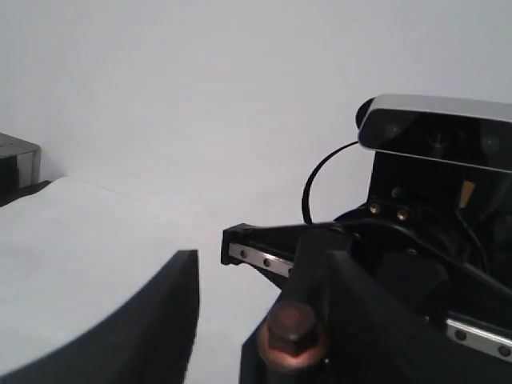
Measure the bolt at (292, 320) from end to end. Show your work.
Physical span ≈ 1.4 cm
Endpoints: (292, 301), (292, 355)
Span in pixels = 355 − 301 = 54 px
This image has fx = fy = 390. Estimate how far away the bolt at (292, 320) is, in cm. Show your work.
Depth = focal length × physical span / span in pixels = 390 × 1.4 / 54 = 10.1 cm
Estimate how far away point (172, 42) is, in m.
0.656
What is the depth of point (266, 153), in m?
0.683
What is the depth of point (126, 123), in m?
0.715
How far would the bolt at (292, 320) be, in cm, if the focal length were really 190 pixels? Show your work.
Depth = focal length × physical span / span in pixels = 190 × 1.4 / 54 = 4.9 cm
